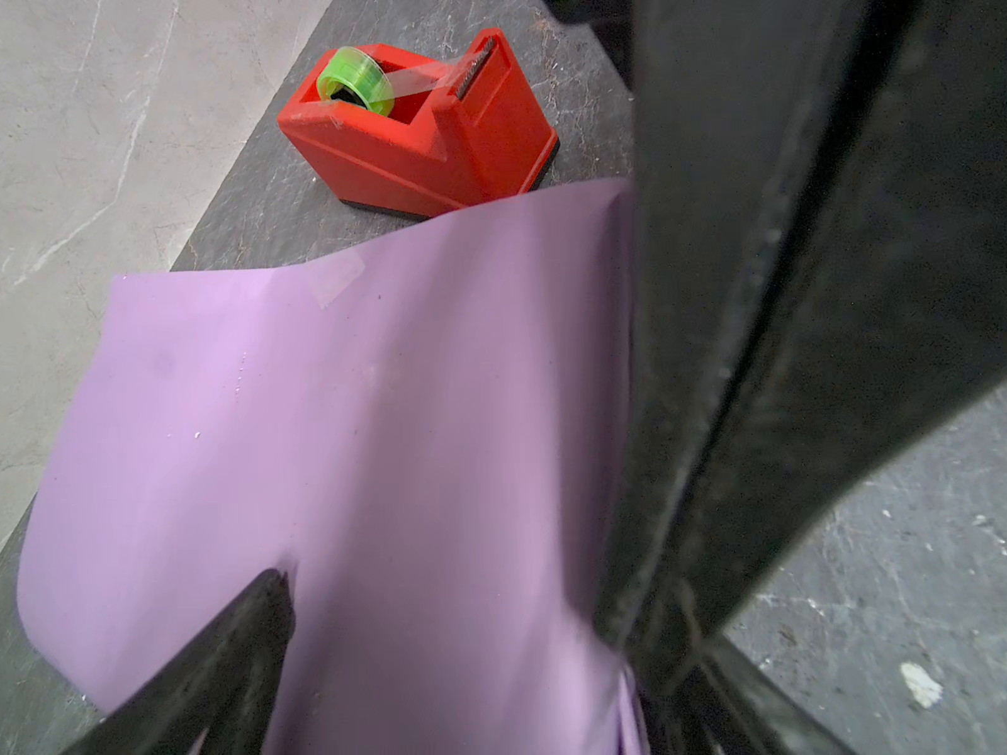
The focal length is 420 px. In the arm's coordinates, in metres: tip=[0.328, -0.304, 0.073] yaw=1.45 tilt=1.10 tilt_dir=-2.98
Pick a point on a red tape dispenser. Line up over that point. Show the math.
Red tape dispenser: pixel (423, 150)
Spot straight below the gripper: (455, 602)
Error right in the image ≈ -0.021 m
Error up in the image ≈ 0.182 m
Image right, in the arm's axes = (cos(yaw), sin(yaw)) = (cos(1.45), sin(1.45)) = (0.121, 0.993)
Image up, in the arm's axes = (-sin(yaw), cos(yaw)) = (-0.993, 0.121)
Move = error right × image right + error up × image up = -0.021 × (0.121, 0.993) + 0.182 × (-0.993, 0.121) = (-0.183, 0.001) m
New position = tip + move = (0.328, -0.304) + (-0.183, 0.001) = (0.145, -0.303) m
Length of the move = √((-0.183)² + 0.001²) = 0.183 m
Lined up already (within 0.02 m)? 0.183 ≥ 0.02, so no
